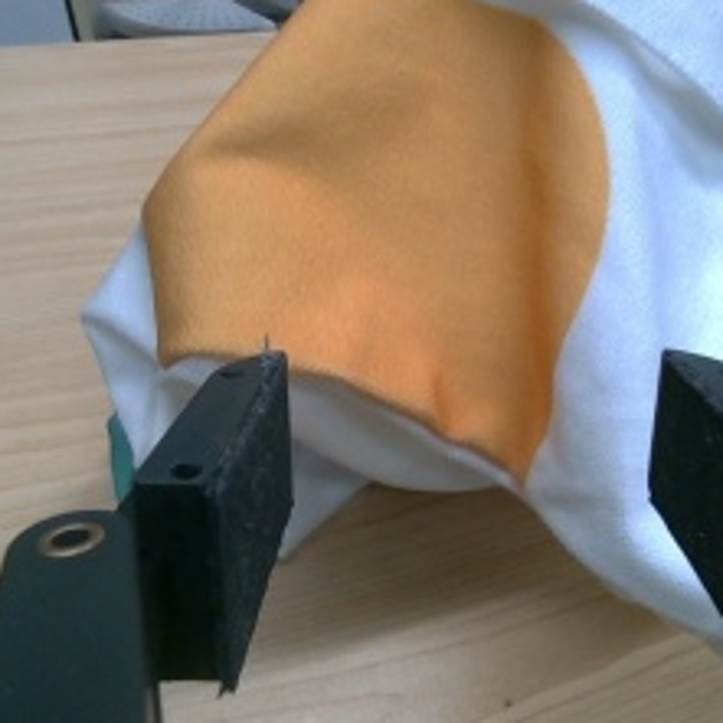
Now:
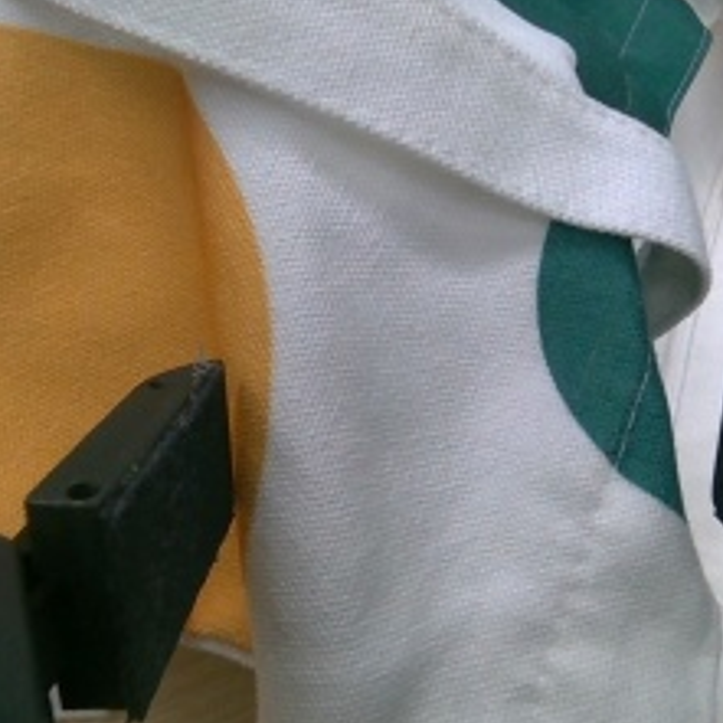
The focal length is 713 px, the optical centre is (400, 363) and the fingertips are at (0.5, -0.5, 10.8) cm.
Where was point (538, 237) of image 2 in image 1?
out of view
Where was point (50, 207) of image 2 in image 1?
[411, 97]
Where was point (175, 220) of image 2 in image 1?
[494, 125]
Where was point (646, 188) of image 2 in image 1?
out of view
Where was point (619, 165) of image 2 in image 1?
out of view
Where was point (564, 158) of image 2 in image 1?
out of view
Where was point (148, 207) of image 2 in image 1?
[474, 113]
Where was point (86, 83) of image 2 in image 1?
[449, 18]
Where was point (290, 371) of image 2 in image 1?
[622, 210]
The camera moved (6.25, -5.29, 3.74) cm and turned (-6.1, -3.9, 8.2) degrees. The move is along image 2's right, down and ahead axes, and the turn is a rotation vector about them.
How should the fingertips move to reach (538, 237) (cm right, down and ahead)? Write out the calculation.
In image 1: out of view, so can't triangulate
Depth by eye ≈ 11.5 cm
Right of the camera = (x − centre x) × depth / focal length = (538 − 400) × 11.5 / 713 = 2.2 cm
Down from the camera = (y − centre y) × depth / focal length = (237 − 363) × 11.5 / 713 = -2.0 cm
From the fingertips = (right, down, depth) − fingertips = (2.2, -2.0, 11.5) − (0.5, -0.5, 10.8) = (1.7, -1.5, 0.7) cm
Would closing now pinch that exact spot? maybe
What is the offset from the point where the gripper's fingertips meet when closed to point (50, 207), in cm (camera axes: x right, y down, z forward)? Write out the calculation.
In image 1: (411, 97)
Lens distortion: small
With the camera's turn undone = (411, 97) rotated by (6.1, 3.9, -8.2) degrees = (416, 4)
Parallax in x = 416 − 50 = 366 px
Pixels from centre = 416 − 400 = 16 px
Depth = (focal length × move right − pixels from centre × move ahead) / parallax = (713 × 6.25 − 16 × 3.74) / 366 = (4456.25 − 59.84) / 366 = 4396.41 / 366 = 12.0 cm
Right of the camera = (x − centre x) × depth / focal length = (50 − 400) × 12.0 / 713 = -5.9 cm
Down from the camera = (y − centre y) × depth / focal length = (207 − 363) × 12.0 / 713 = -2.6 cm
From the fingertips = (right, down, depth) − fingertips = (-5.9, -2.6, 12.0) − (0.5, -0.5, 10.8) = (-6.4, -2.1, 1.2) cm
Would closing now pinch that exact spot? no
